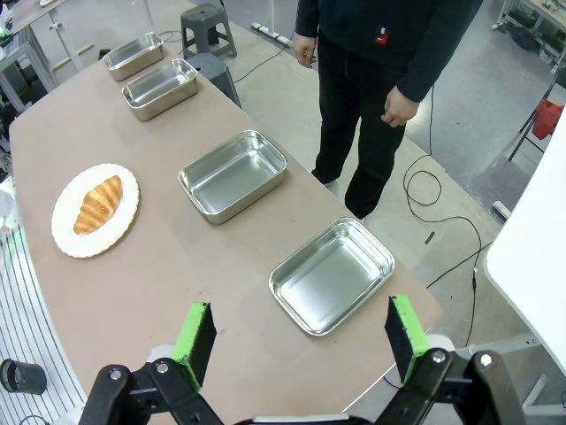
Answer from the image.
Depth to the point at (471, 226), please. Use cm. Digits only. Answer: 156.0
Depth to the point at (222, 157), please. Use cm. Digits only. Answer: 61.9
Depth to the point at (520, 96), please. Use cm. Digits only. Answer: 210.7
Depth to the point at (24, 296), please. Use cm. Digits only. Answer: 65.5
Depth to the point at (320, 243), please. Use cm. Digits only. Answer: 52.6
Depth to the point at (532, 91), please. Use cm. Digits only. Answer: 215.8
